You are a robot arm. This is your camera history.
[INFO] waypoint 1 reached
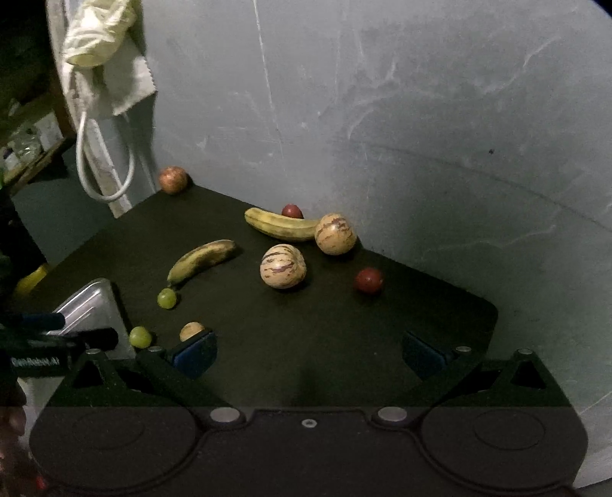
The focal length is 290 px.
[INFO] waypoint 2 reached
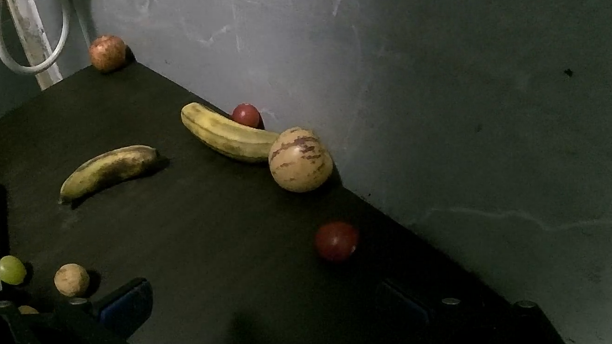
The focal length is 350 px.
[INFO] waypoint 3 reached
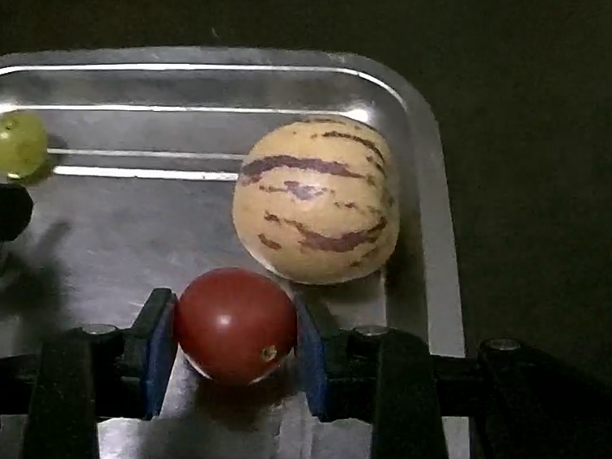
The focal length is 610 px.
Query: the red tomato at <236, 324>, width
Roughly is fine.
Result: 28 millimeters
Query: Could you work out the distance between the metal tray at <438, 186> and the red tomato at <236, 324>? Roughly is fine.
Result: 101 millimeters
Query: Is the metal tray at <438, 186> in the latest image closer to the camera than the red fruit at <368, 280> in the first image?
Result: Yes
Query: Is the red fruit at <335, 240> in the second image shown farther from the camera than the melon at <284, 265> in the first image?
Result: No
